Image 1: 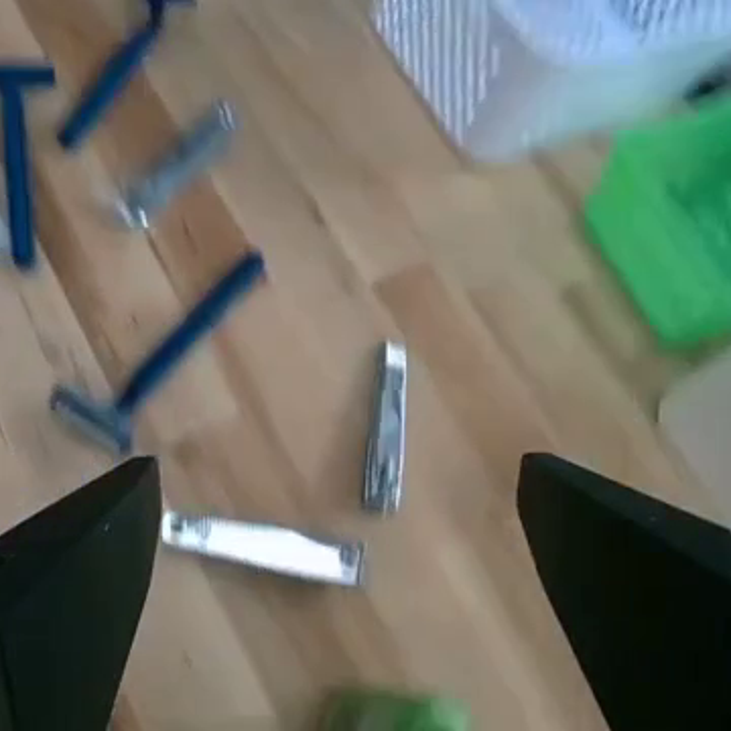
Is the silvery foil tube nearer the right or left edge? left
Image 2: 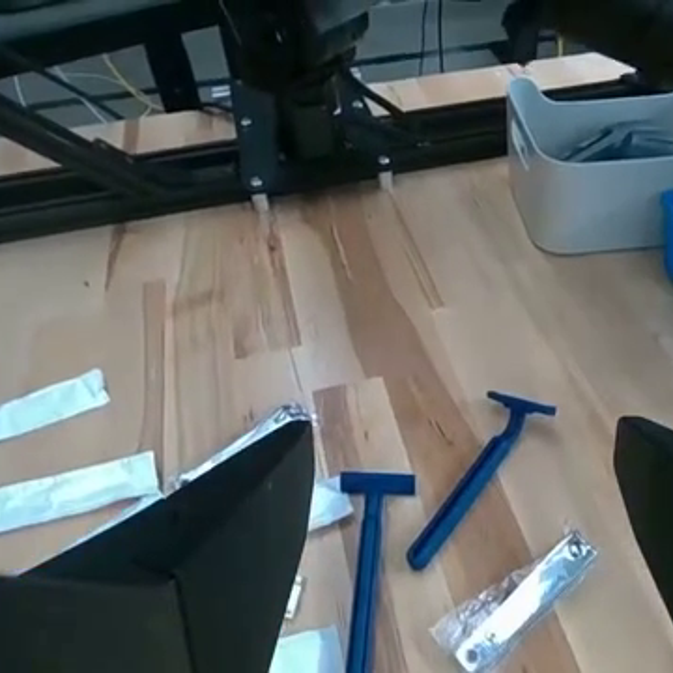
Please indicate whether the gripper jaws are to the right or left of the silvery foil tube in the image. left
